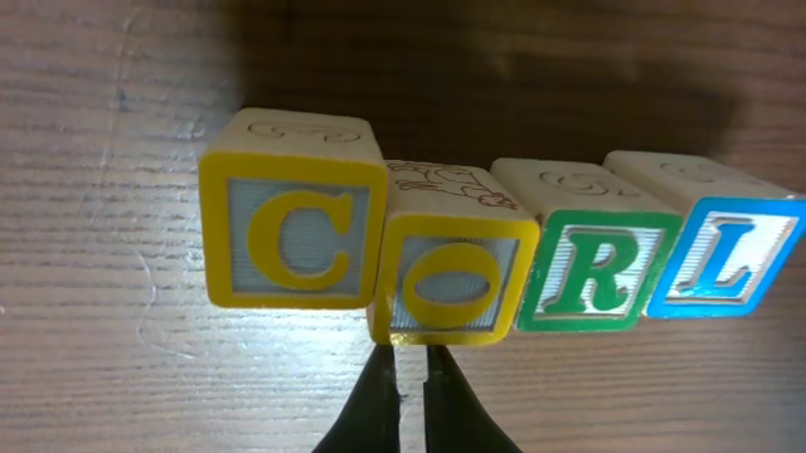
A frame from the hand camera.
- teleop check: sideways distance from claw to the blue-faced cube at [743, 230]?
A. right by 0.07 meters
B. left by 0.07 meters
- A. right by 0.07 meters
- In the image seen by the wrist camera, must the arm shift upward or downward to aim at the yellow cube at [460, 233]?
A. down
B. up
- B. up
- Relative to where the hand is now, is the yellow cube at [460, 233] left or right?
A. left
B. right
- B. right
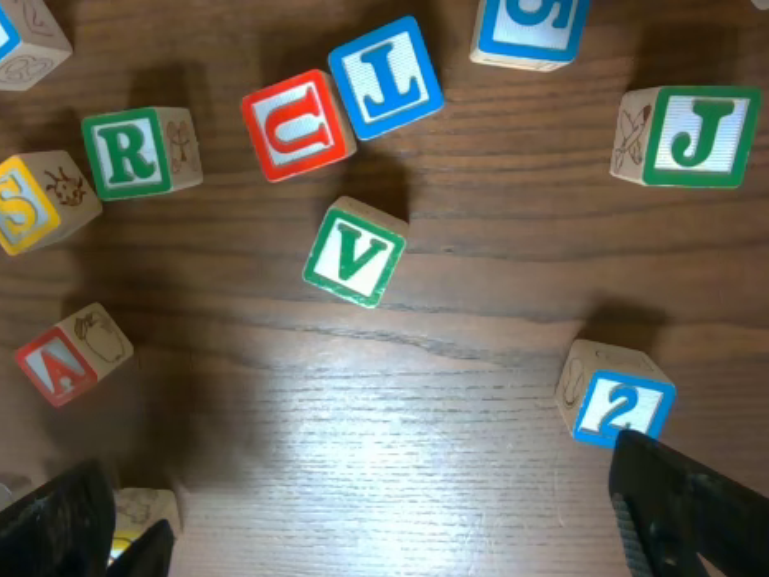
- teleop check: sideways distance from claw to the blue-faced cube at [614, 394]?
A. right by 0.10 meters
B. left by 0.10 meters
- A. right by 0.10 meters
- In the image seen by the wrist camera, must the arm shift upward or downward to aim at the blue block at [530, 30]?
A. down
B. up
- B. up
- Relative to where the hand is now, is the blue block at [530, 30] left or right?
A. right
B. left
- A. right
